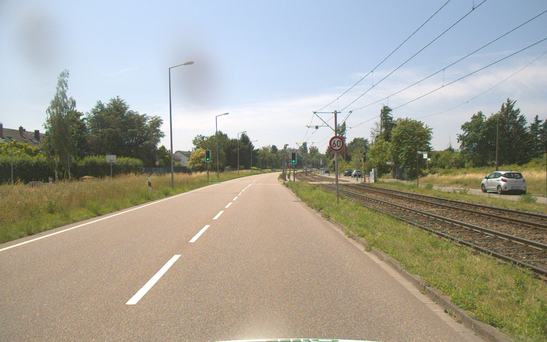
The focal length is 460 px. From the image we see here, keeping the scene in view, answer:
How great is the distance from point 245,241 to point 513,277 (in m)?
5.12

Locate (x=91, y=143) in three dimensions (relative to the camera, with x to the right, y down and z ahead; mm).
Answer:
(-27962, -3566, 69089)

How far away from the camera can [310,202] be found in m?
19.2

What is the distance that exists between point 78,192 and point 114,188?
13.4 feet

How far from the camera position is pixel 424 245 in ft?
26.2

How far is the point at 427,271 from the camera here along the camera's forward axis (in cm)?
626

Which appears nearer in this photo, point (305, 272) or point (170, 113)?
point (305, 272)

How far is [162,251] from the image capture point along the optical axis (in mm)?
8250

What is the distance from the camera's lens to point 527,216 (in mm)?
16663

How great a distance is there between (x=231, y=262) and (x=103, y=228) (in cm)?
566

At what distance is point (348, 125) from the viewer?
47.4m

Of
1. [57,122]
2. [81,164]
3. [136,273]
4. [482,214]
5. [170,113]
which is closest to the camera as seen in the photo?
[136,273]

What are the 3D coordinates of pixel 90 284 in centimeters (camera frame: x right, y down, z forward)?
(-242, 143, 593)

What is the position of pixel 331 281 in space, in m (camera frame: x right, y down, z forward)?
(0.71, 1.43, 6.07)

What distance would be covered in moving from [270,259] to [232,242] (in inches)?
79.3

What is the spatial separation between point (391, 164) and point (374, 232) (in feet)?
215

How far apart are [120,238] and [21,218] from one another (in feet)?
17.2

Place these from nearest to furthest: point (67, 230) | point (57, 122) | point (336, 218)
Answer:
point (67, 230) → point (336, 218) → point (57, 122)

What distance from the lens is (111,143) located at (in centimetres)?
6784

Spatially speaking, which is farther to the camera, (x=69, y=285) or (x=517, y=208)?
(x=517, y=208)

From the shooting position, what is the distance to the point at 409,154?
2406 inches

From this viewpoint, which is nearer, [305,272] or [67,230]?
[305,272]

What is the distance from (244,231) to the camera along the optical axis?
35.8 ft
